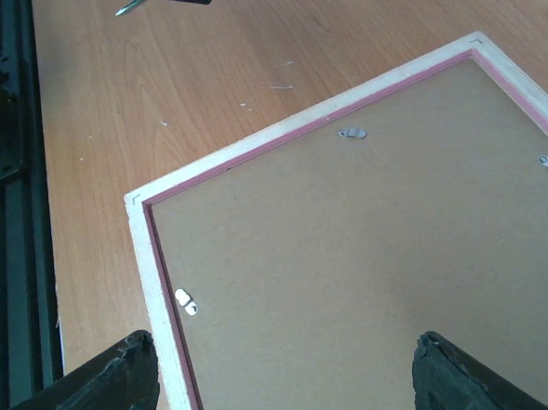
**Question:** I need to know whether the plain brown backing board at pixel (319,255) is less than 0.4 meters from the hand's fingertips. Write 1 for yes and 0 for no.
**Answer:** 1

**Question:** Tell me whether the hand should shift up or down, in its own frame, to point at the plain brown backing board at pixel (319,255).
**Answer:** down

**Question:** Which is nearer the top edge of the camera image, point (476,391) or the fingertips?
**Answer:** the fingertips

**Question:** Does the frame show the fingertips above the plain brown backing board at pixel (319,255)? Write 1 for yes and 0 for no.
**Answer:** 0

